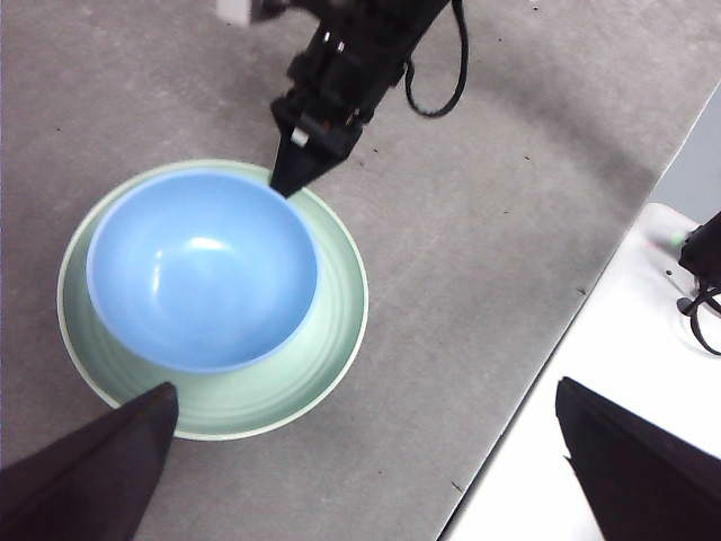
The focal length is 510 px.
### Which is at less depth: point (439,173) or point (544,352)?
point (544,352)

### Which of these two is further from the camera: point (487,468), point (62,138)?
point (62,138)

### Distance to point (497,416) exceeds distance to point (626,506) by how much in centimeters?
32.6 centimetres

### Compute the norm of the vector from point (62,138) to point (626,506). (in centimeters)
55.7 centimetres

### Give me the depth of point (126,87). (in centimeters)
53.6 centimetres

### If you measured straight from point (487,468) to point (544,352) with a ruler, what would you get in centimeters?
11.5 centimetres

